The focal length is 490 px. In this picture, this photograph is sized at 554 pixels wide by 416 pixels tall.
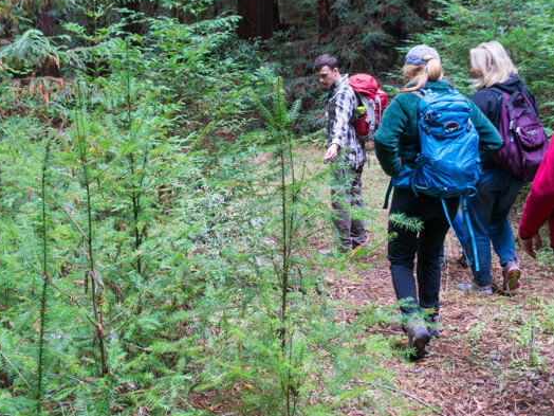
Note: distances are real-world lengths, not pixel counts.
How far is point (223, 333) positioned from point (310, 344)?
405mm

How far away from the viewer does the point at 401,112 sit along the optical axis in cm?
336

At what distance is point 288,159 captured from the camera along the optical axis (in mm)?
2150

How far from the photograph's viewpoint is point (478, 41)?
26.4 feet

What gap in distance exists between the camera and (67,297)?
1.84 meters

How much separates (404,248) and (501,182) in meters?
1.76

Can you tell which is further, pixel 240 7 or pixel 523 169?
pixel 240 7

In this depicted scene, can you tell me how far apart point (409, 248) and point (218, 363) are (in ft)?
6.52

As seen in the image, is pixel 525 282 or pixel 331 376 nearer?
pixel 331 376

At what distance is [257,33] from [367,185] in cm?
1025

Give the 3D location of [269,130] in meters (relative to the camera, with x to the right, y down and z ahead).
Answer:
(-0.04, -0.35, 2.20)

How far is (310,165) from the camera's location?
2936 millimetres

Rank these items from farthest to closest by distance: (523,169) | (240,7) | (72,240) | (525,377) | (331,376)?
(240,7)
(523,169)
(525,377)
(331,376)
(72,240)

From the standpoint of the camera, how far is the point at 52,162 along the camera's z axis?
218 cm

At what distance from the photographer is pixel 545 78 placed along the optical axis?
6510mm

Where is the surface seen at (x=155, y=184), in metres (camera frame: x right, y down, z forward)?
(-0.57, -0.11, 2.32)

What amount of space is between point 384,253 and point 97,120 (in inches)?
168

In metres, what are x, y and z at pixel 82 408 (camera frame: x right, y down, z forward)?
(-0.64, 0.66, 1.66)

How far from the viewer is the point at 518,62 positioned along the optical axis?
6.99m

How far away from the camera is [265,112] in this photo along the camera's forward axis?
6.74 feet

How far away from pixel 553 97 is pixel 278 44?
1074 centimetres

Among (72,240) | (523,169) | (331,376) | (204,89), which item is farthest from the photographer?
(204,89)

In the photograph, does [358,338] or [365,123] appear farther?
[365,123]
